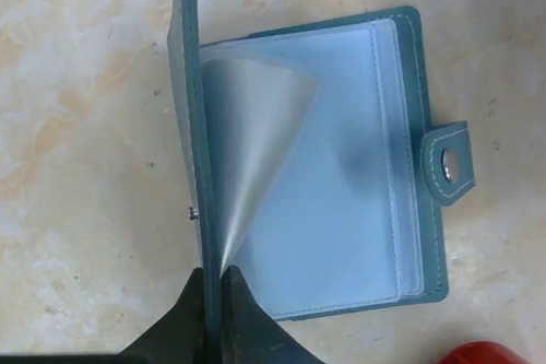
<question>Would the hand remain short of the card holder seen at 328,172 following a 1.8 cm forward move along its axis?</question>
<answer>yep</answer>
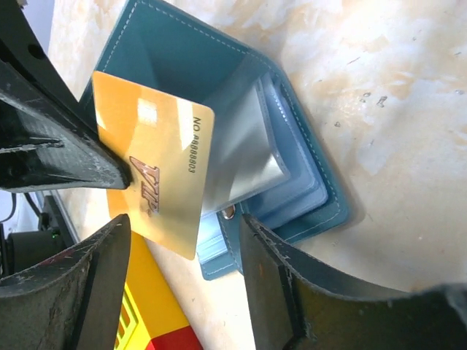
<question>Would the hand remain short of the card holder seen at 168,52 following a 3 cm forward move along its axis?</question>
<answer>yep</answer>
